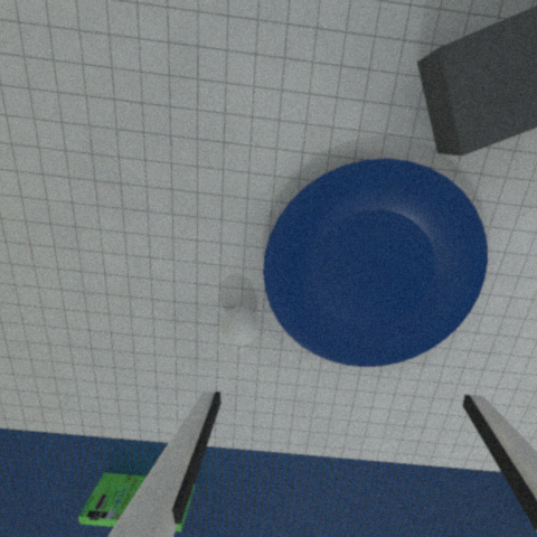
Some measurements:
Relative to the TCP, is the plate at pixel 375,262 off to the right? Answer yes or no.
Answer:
Yes.
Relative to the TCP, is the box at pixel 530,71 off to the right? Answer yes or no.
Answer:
Yes.
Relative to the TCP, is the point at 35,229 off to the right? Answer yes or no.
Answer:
No.
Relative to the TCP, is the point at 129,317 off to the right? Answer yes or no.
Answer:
No.
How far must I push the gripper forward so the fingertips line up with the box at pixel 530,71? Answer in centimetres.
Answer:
Approx. 19.6 centimetres.
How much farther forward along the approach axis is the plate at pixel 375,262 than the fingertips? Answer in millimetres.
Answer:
Approx. 245 millimetres.
